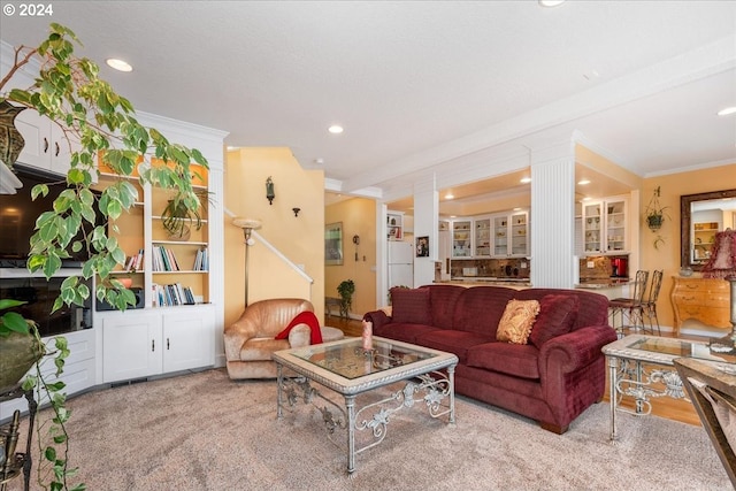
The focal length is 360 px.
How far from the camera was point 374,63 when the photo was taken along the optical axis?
275 cm

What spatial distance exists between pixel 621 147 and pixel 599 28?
2.74 metres

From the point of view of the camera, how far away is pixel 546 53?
2615mm

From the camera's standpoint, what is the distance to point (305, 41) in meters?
2.48

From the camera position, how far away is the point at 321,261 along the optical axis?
19.8ft

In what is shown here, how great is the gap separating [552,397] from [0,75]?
4.52 m

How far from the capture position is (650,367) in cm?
368

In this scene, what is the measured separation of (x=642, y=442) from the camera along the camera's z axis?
2314 mm

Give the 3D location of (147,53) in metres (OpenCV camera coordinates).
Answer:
(-1.59, -1.39, 2.61)

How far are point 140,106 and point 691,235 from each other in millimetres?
7551

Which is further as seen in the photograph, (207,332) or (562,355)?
(207,332)

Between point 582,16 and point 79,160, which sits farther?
point 582,16

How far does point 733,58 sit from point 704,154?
3218 millimetres

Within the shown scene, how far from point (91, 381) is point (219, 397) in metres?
1.26

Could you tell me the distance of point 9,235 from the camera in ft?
8.91

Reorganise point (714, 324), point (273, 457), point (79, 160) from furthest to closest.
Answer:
1. point (714, 324)
2. point (273, 457)
3. point (79, 160)

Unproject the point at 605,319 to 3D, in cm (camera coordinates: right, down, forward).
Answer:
(198, 61, 300)

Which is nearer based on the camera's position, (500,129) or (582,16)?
(582,16)

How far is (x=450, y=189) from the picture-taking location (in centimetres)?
547

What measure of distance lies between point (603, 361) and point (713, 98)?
2.51 m

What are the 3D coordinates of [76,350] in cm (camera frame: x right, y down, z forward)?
(-257, 92, 319)

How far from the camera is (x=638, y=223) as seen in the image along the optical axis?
5.94 meters

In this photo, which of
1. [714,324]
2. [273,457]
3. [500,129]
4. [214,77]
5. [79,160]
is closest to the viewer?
[79,160]
